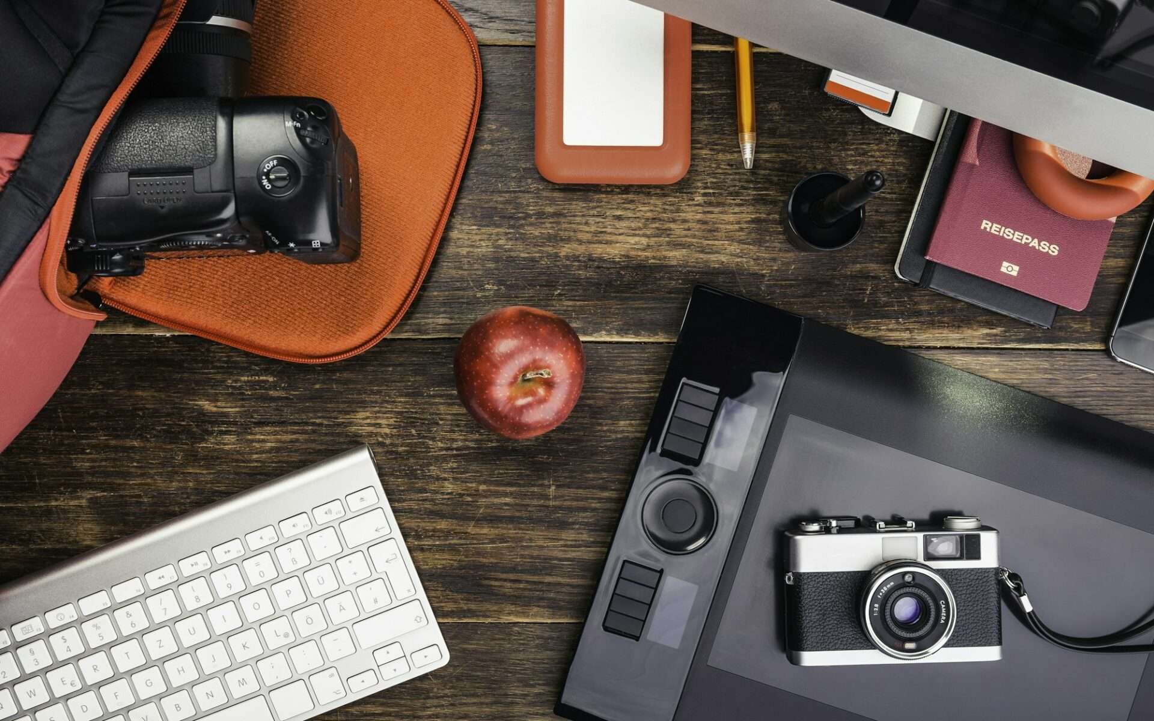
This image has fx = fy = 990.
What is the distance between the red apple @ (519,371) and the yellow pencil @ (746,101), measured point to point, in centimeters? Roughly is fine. It comes to 21 centimeters.
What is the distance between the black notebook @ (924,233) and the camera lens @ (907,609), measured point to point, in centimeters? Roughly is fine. It comes to 22 centimeters.
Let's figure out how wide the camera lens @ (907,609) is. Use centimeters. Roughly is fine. Around 5 centimeters across.
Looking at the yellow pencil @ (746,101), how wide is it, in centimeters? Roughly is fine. It measures about 1 centimeter.
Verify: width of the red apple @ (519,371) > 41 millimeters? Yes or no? yes
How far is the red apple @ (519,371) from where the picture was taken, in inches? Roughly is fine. 21 inches from the camera.
